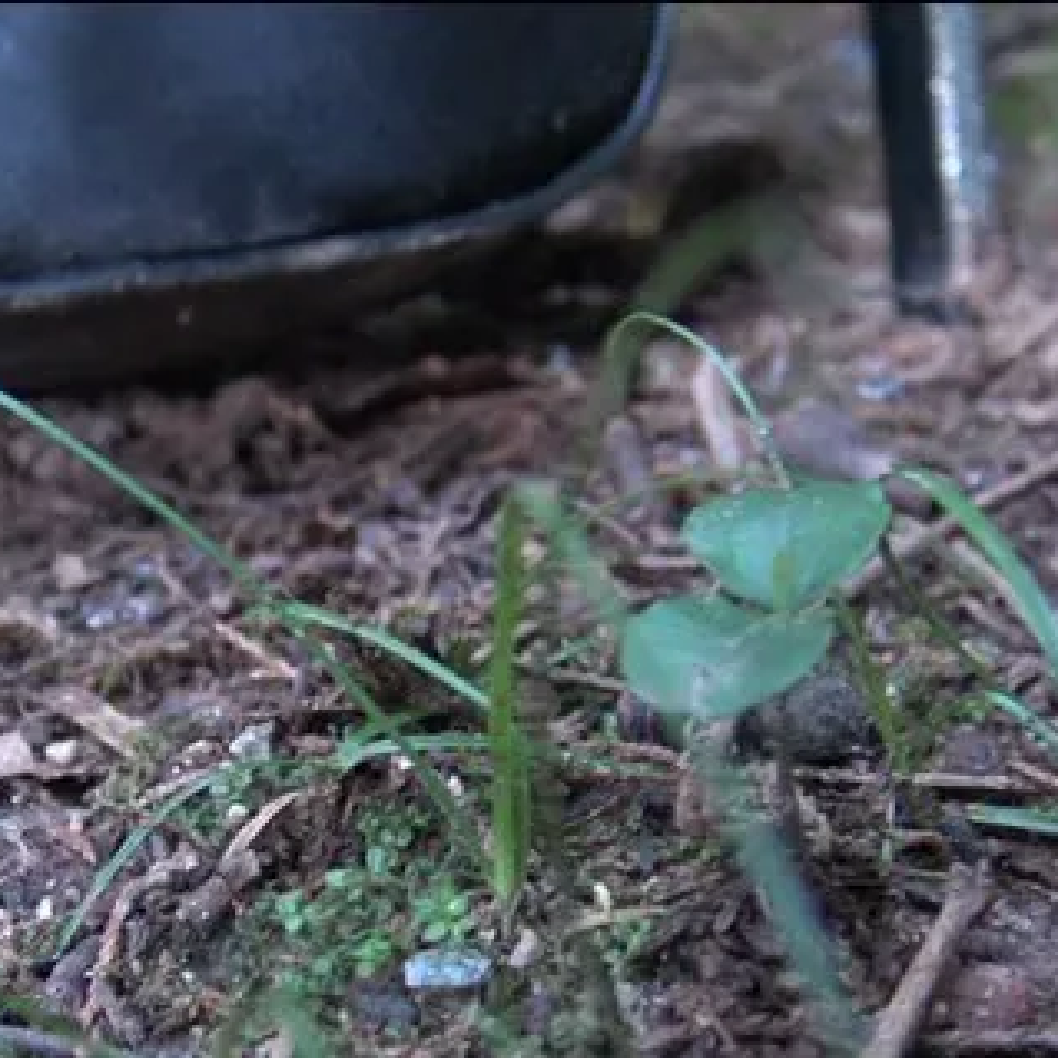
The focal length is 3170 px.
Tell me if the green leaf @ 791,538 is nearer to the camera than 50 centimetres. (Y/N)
Y
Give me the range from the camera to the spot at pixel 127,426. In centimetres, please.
approximately 42.4 centimetres
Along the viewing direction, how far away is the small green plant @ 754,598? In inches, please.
approximately 10.2 inches
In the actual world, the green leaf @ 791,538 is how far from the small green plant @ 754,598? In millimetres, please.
approximately 6 millimetres
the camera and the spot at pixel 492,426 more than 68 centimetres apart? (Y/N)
N
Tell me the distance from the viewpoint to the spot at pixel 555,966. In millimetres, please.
approximately 281 millimetres
